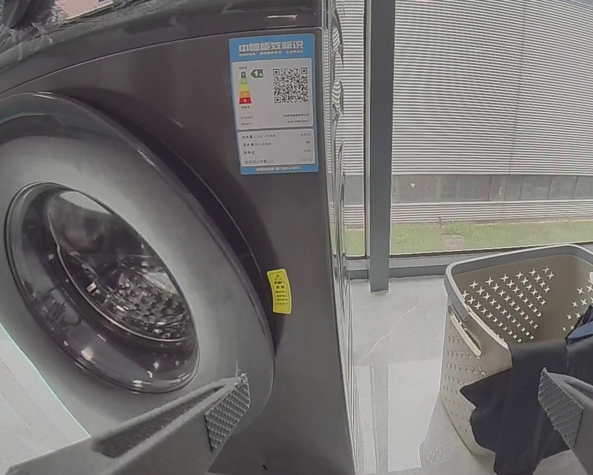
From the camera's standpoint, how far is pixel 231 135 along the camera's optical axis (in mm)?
254

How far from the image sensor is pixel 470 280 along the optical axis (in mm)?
550

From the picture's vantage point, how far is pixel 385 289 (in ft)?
3.473

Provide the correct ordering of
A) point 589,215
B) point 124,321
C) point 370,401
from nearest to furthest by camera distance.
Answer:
point 124,321 → point 370,401 → point 589,215

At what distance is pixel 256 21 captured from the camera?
0.688ft

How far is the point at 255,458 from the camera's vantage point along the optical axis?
0.506 meters

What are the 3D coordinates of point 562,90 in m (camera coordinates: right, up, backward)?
(0.923, 0.544, -0.779)

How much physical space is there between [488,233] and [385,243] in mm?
479

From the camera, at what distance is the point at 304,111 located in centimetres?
23.6

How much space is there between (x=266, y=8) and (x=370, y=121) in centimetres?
66.7

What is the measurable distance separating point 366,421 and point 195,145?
0.655 meters

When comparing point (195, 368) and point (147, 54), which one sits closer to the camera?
point (147, 54)

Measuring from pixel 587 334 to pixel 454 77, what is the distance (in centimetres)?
85.4

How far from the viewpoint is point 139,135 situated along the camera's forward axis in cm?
24.2

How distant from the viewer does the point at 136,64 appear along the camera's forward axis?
0.236m

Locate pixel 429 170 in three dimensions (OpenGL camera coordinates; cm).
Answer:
(45.4, 23.4, -100.2)

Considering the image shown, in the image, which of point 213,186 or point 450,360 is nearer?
point 213,186

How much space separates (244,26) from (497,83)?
996 millimetres

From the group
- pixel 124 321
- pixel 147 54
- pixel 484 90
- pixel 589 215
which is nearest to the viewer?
pixel 147 54

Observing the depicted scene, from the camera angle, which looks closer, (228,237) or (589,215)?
(228,237)

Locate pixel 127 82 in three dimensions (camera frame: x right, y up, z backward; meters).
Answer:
(-0.150, 0.126, -0.245)

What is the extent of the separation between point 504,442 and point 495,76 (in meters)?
1.043

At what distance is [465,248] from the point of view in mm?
1116
